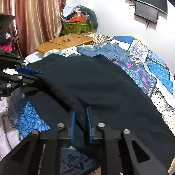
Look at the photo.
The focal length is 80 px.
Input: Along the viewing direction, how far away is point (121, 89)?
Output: roughly 0.154 metres
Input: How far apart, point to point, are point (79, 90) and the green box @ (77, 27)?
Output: roughly 1.542 metres
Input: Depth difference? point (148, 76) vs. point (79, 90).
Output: roughly 0.162 metres
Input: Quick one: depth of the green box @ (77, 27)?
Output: roughly 1.221 metres
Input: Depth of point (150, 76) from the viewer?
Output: roughly 0.304 metres
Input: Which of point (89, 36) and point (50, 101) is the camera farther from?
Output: point (89, 36)
